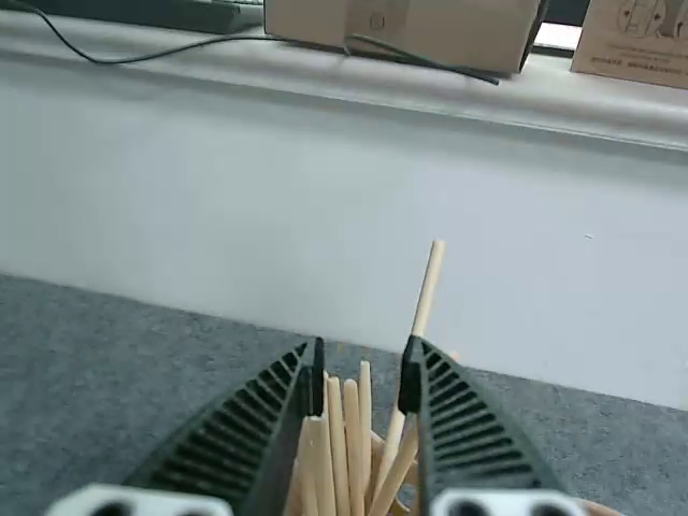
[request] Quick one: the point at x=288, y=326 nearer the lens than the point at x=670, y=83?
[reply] nope
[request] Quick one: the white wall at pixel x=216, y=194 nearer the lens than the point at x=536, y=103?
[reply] nope
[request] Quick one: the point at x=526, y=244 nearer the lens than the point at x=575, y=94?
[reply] nope
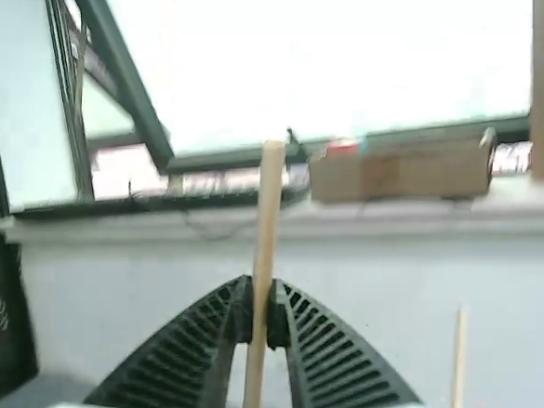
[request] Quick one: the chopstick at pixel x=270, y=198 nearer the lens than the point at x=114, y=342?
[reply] yep
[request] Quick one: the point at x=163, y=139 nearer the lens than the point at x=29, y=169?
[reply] nope
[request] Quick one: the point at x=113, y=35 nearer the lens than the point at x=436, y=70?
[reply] nope
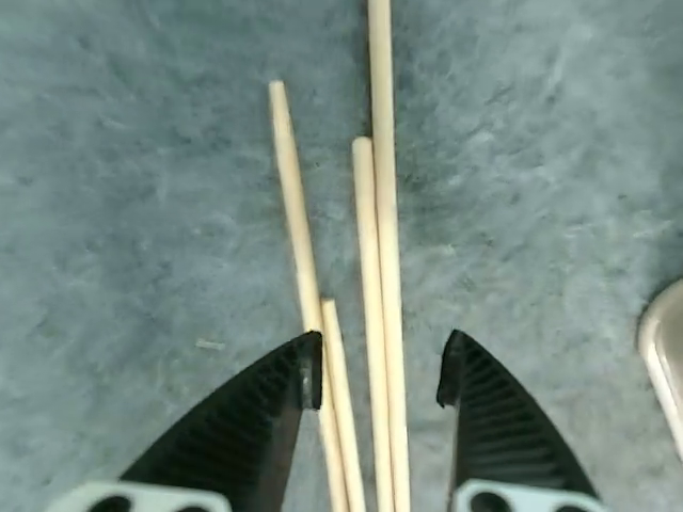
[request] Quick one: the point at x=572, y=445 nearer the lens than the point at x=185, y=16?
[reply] nope
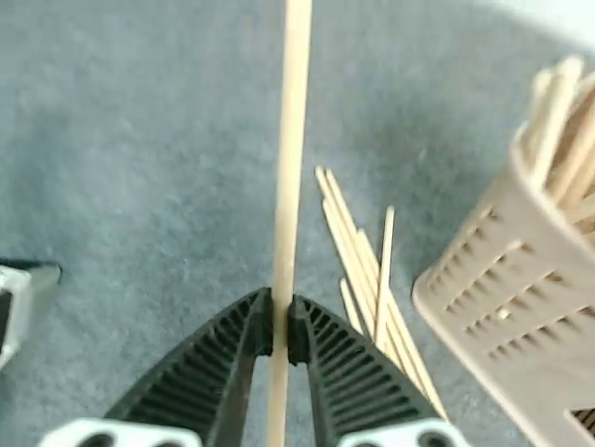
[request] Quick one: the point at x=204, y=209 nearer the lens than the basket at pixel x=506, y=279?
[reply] nope
